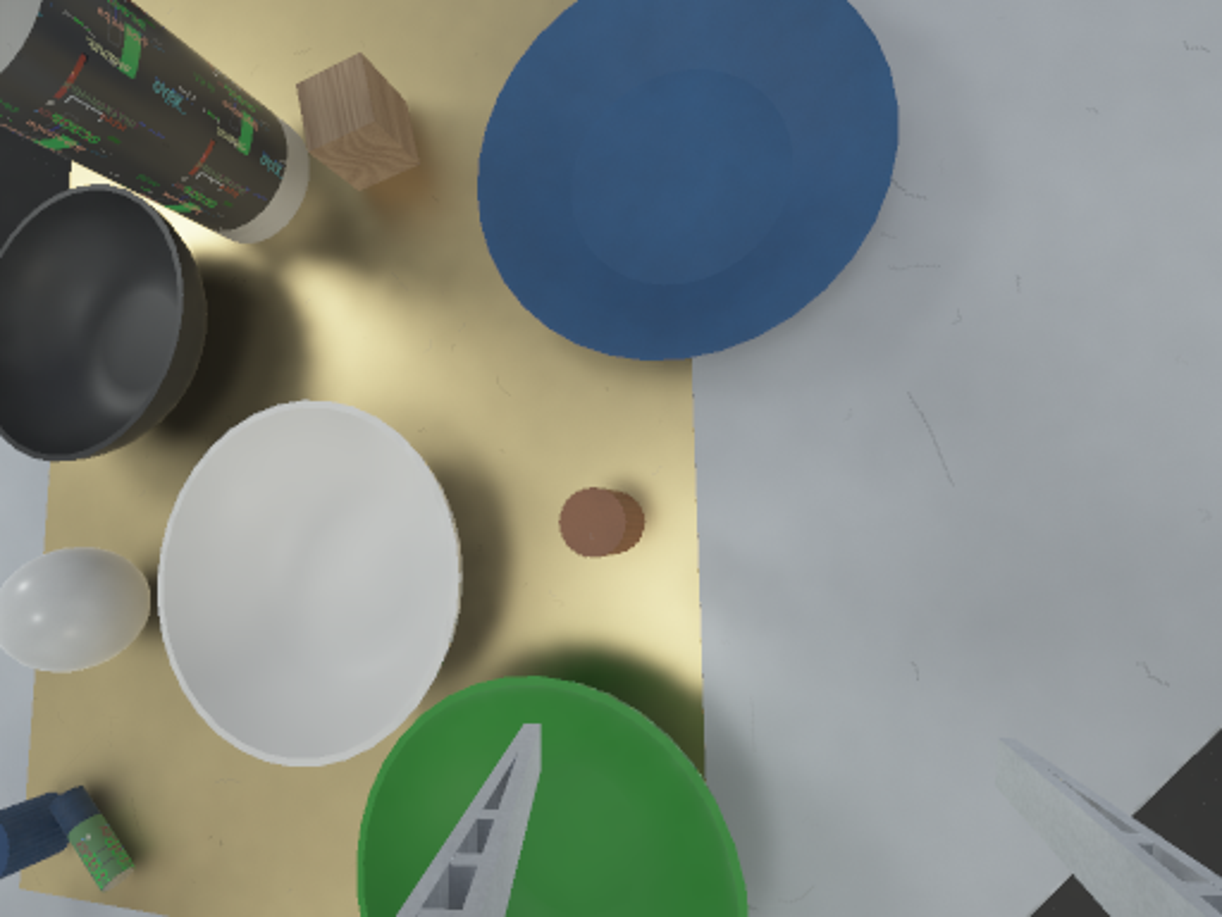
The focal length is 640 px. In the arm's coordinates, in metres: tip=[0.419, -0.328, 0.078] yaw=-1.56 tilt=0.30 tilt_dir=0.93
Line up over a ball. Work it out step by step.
Ball: pixel (72, 610)
Spot straight below the gripper: (778, 642)
Gap right in the picture ≈ -0.294 m
Gap up in the picture ≈ 0.001 m
Picture right, in the arm's axes = (cos(yaw), sin(yaw)) = (cos(-1.56), sin(-1.56)) = (0.011, -1.000)
Picture up, in the arm's axes = (-sin(yaw), cos(yaw)) = (1.000, 0.011)
Move = gap right · picture right + gap up · picture up = -0.294 · (0.011, -1.000) + 0.001 · (1.000, 0.011) = (-0.002, 0.294) m
Goal = tip + move = (0.419, -0.328) + (-0.002, 0.294) = (0.417, -0.034) m
Length of the move = √((-0.002)² + 0.294²) = 0.294 m
Lined up before the move (within 0.02 m)? 0.294 ≥ 0.02, so no
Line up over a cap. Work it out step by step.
Cap: pixel (600, 521)
Spot straight below the gripper: (778, 642)
Gap right in the picture ≈ -0.062 m
Gap up in the picture ≈ 0.045 m
Picture right, in the arm's axes = (cos(yaw), sin(yaw)) = (cos(-1.56), sin(-1.56)) = (0.011, -1.000)
Picture up, in the arm's axes = (-sin(yaw), cos(yaw)) = (1.000, 0.011)
Move = gap right · picture right + gap up · picture up = -0.062 · (0.011, -1.000) + 0.045 · (1.000, 0.011) = (0.044, 0.062) m
Goal = tip + move = (0.419, -0.328) + (0.044, 0.062) = (0.463, -0.266) m
Length of the move = √(0.044² + 0.062²) = 0.076 m
Lined up before the move (within 0.02 m)? 0.076 ≥ 0.02, so no
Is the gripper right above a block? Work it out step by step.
Block: pixel (356, 122)
Spot straight below the gripper: (778, 642)
Gap right in the picture ≈ -0.174 m
Gap up in the picture ≈ 0.212 m
Picture right, in the arm's axes = (cos(yaw), sin(yaw)) = (cos(-1.56), sin(-1.56)) = (0.011, -1.000)
Picture up, in the arm's axes = (-sin(yaw), cos(yaw)) = (1.000, 0.011)
Move = gap right · picture right + gap up · picture up = -0.174 · (0.011, -1.000) + 0.212 · (1.000, 0.011) = (0.210, 0.176) m
Goal = tip + move = (0.419, -0.328) + (0.210, 0.176) = (0.629, -0.152) m
Length of the move = √(0.210² + 0.176²) = 0.274 m
Lined up (within 0.02 m)? 0.274 ≥ 0.02, so no
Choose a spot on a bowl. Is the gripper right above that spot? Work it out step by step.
Bowl: pixel (585, 813)
Spot straight below the gripper: (778, 642)
Gap right in the picture ≈ -0.073 m
Gap up in the picture ≈ -0.069 m
Picture right, in the arm's axes = (cos(yaw), sin(yaw)) = (cos(-1.56), sin(-1.56)) = (0.011, -1.000)
Picture up, in the arm's axes = (-sin(yaw), cos(yaw)) = (1.000, 0.011)
Move = gap right · picture right + gap up · picture up = -0.073 · (0.011, -1.000) + (-0.069) · (1.000, 0.011) = (-0.070, 0.072) m
Goal = tip + move = (0.419, -0.328) + (-0.070, 0.072) = (0.349, -0.256) m
Length of the move = √((-0.070)² + 0.072²) = 0.100 m
Lined up (within 0.02 m)? 0.100 ≥ 0.02, so no
